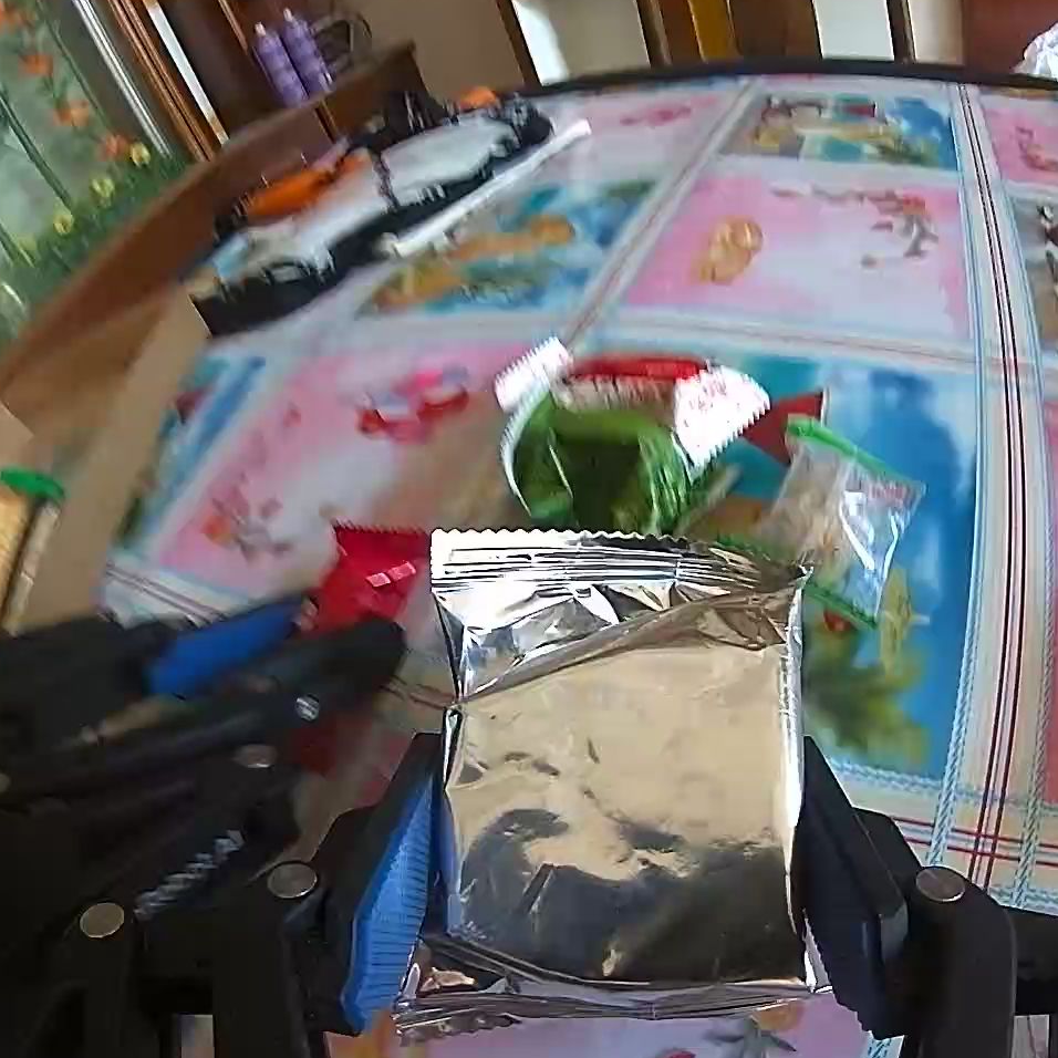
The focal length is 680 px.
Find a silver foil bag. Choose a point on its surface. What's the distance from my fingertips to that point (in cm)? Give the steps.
Where the fingertips would meet: pixel (614, 759), depth ≈ 12.9 cm
Silver foil bag: pixel (622, 734), depth ≈ 10.3 cm
Forward = object depth - fingertip depth = 10.3 - 12.9 = -2.6 cm
Right of the fingertips ≈ 0.1 cm
Down from the fingertips ≈ -1.2 cm
Total distance = sqrt(forward^2 + right^2 + down^2) = sqrt((-2.6)^2 + 0.1^2 + (-1.2)^2) = 2.9 cm
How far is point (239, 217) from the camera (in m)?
0.42
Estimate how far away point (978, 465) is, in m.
0.16
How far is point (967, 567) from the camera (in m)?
0.15
